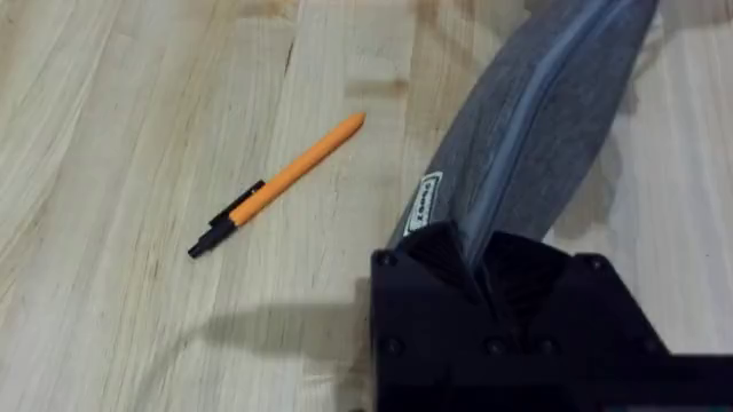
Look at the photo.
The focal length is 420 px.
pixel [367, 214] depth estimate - 27 centimeters
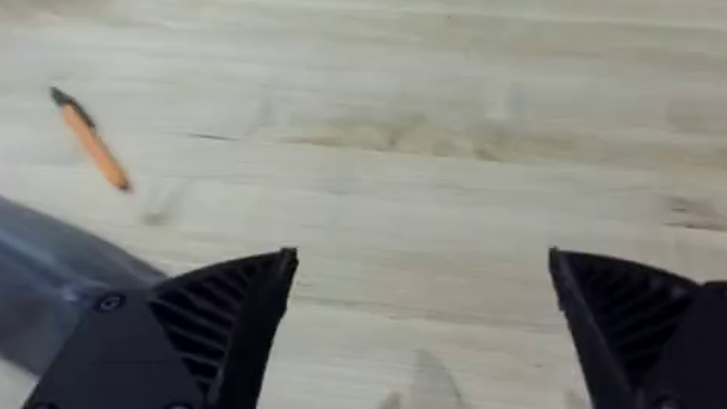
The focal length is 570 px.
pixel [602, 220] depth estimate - 38 centimeters
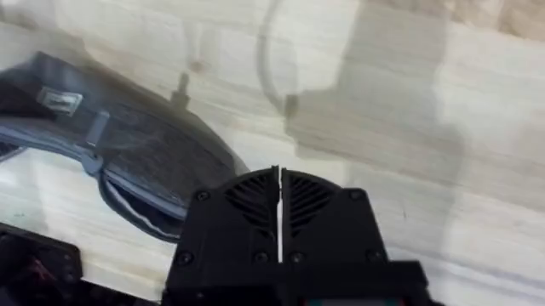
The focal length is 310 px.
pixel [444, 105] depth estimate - 27 centimeters
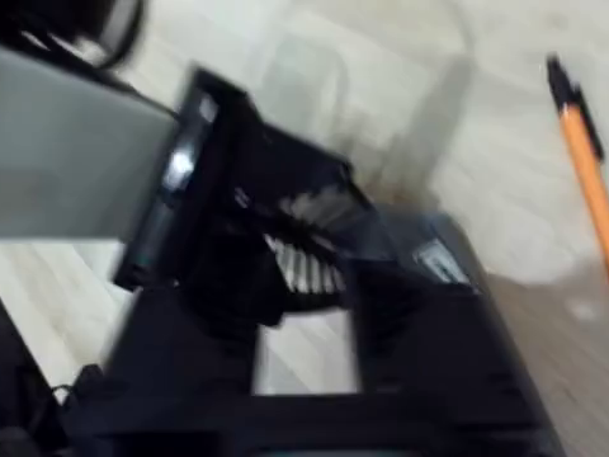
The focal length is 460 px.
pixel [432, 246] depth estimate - 26 centimeters
